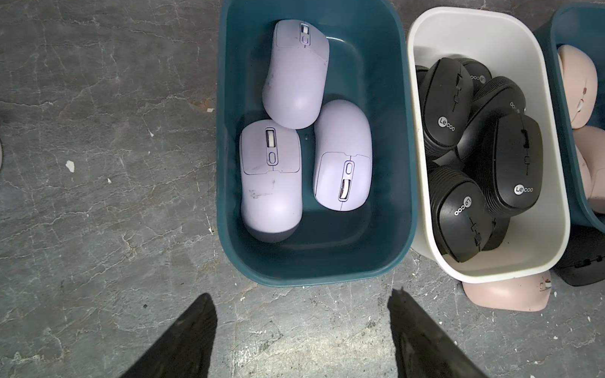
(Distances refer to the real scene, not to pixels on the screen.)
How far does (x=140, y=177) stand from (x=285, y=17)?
0.670 feet

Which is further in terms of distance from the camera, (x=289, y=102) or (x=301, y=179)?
(x=301, y=179)

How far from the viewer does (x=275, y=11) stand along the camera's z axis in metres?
0.24

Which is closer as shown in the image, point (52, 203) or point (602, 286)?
point (52, 203)

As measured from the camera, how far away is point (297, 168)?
0.23 meters

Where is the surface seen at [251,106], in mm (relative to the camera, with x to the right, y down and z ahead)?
(-53, -80, 255)

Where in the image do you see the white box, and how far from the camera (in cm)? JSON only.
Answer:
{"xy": [490, 27], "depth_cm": 25.9}

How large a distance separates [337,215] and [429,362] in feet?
0.65

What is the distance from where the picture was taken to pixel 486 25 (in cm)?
25.6

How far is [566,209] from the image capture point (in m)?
0.25

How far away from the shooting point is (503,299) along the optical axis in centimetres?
27.3

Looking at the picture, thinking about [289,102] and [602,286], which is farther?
[602,286]

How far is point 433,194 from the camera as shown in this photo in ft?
0.76

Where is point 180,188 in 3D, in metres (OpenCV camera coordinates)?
(-0.117, -0.001, 0.245)

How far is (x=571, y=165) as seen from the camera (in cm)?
26.0

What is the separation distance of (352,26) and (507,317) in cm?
36.2

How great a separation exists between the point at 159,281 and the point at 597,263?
1.595 ft

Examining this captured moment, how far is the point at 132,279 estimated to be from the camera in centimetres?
23.5
